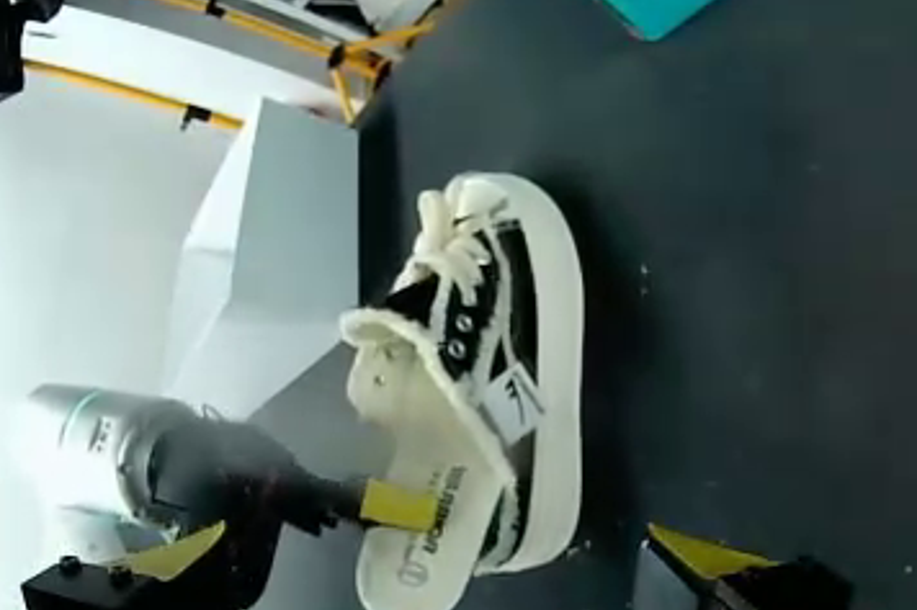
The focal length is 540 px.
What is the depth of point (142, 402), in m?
0.344
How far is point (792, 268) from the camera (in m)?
0.220
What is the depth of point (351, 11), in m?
2.340
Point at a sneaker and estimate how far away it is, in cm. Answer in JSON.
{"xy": [470, 353], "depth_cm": 28.8}
